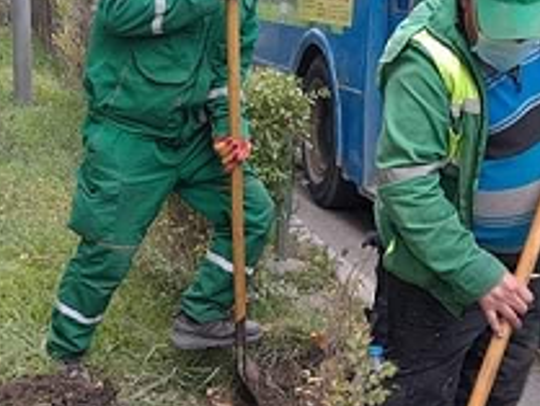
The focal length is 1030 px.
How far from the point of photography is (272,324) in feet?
13.1

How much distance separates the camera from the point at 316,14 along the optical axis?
669 centimetres

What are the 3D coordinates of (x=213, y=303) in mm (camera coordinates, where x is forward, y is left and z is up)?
(3765, 209, -370)

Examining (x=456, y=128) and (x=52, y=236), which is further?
(x=52, y=236)

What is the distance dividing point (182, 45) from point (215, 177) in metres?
0.53

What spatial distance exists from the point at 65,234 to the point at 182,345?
1.69 meters

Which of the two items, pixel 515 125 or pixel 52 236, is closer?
pixel 515 125

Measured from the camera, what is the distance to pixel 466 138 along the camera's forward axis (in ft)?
7.82

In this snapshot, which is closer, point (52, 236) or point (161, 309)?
point (161, 309)

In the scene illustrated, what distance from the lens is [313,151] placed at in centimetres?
728

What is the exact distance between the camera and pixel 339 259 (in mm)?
4650

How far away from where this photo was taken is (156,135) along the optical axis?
136 inches

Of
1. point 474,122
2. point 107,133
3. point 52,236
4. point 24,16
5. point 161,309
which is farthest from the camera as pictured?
point 24,16

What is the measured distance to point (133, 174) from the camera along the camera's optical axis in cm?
341

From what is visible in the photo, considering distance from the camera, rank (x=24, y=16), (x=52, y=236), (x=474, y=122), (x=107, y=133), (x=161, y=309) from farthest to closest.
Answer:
1. (x=24, y=16)
2. (x=52, y=236)
3. (x=161, y=309)
4. (x=107, y=133)
5. (x=474, y=122)

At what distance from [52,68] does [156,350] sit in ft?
30.5

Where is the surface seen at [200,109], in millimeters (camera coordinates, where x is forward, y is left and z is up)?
(3572, 243, 323)

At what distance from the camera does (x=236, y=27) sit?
343cm

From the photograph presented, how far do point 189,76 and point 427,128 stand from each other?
4.30ft

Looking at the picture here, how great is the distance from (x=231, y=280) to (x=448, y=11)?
1653 millimetres

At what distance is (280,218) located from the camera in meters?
4.64

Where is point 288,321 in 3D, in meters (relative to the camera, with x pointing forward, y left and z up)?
(4.03, -0.07, -0.47)

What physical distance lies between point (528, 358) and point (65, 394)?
1447mm
